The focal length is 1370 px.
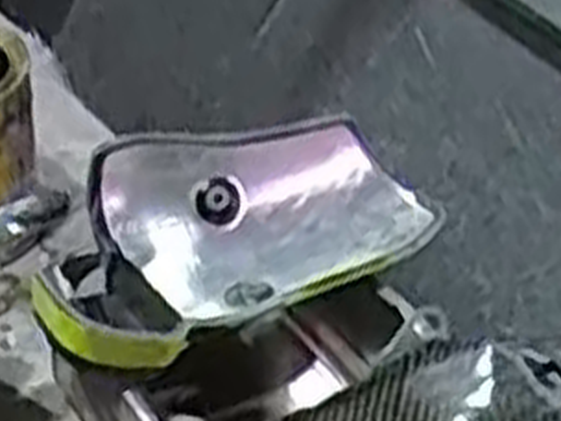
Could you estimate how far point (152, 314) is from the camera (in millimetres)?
706

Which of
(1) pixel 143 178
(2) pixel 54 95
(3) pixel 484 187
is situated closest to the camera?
(1) pixel 143 178

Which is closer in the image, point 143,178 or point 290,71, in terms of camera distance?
point 143,178

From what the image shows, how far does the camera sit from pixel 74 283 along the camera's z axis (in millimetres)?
754

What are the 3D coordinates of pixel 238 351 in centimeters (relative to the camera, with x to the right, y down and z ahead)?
(-2.6, 8.7, 84.6)

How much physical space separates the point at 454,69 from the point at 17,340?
2.644 ft

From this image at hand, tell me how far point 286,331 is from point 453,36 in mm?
736

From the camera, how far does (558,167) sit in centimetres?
146.9

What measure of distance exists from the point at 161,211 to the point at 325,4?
3.028 feet

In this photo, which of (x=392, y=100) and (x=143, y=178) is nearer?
(x=143, y=178)

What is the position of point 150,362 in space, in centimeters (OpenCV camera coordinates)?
(-6.5, 7.7, 68.7)

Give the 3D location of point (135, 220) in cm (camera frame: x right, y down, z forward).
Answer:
(-7.9, 0.5, 74.1)

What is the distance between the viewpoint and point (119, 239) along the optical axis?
0.741m

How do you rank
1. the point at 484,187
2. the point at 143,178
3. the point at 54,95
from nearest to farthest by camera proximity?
1. the point at 143,178
2. the point at 54,95
3. the point at 484,187

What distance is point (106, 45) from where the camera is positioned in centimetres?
189.0

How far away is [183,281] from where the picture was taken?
0.733 meters

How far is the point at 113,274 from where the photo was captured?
2.446 ft

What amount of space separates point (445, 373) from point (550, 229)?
0.816m

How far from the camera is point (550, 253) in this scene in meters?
1.480

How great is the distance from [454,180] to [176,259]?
83.8 centimetres

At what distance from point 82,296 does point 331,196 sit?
15.1 centimetres

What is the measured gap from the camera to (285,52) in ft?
5.481
